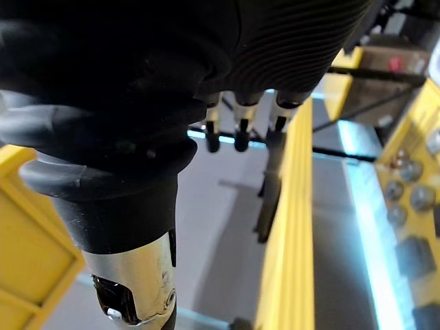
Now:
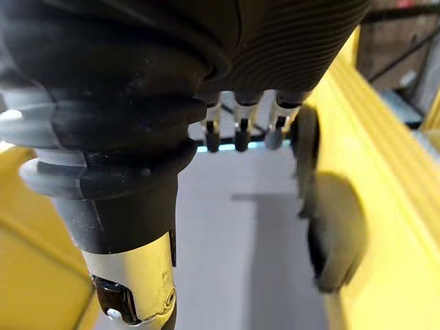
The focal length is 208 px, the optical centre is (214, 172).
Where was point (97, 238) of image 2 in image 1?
on the gripper
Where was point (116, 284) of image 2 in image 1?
on the gripper
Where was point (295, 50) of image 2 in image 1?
on the gripper
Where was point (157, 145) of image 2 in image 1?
on the gripper
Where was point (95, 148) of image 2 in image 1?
on the gripper
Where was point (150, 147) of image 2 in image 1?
on the gripper
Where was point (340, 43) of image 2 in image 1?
on the gripper
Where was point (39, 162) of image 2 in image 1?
on the gripper
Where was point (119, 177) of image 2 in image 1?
on the gripper
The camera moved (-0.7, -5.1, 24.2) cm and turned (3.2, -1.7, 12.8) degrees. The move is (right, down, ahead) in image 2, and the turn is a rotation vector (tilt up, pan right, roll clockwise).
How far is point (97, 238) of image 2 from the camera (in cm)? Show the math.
Same point in image 1: it moves with the camera, so can't triangulate
Depth ≈ 7.1 cm
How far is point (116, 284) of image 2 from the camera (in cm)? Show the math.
Same point in image 1: it moves with the camera, so can't triangulate
Depth ≈ 8.3 cm
